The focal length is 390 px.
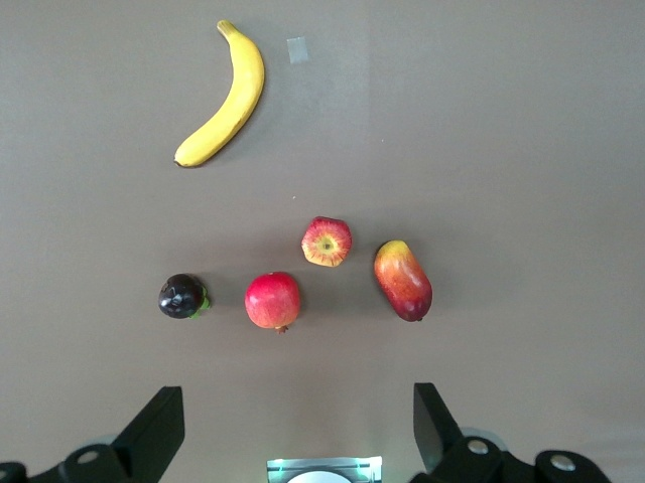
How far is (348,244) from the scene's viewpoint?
51.0cm

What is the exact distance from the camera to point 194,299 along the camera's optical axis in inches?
21.32

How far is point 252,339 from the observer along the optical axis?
0.604 m

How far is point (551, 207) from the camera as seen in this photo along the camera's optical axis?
0.553 m

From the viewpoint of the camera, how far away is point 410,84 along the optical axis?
51.2cm

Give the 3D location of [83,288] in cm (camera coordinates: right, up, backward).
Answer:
(-36.3, -6.4, -58.0)

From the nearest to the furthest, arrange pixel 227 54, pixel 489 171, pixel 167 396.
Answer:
pixel 167 396 → pixel 227 54 → pixel 489 171

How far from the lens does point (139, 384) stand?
0.623 meters

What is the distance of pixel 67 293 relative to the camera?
58.2 cm

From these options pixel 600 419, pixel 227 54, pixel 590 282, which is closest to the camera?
pixel 227 54

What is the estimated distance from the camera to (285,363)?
0.615m

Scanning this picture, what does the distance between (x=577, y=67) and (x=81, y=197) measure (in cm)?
69.7

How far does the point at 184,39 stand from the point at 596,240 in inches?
24.98

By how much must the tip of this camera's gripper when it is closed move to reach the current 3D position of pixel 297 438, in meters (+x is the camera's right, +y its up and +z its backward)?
(-0.036, -0.260, -0.486)

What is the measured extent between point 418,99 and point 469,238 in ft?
0.685

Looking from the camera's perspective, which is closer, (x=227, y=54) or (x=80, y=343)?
(x=227, y=54)

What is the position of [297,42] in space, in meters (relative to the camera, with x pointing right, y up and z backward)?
(-0.036, 0.262, -0.500)

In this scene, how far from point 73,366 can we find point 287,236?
40.5 cm

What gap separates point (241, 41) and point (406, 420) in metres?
0.614

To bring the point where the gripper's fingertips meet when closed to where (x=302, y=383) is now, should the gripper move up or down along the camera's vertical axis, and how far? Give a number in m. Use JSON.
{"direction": "down", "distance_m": 0.159}

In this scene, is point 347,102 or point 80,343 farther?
point 80,343

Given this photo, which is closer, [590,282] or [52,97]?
[52,97]

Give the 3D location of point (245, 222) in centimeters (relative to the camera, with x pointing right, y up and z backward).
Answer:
(-11.4, 3.3, -55.8)

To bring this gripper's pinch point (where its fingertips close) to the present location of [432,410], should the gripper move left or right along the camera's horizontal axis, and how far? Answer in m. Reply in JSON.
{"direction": "right", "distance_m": 0.045}

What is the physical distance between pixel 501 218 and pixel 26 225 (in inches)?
26.80

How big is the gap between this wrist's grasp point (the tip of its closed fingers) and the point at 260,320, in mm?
374

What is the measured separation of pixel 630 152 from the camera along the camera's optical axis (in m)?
0.534
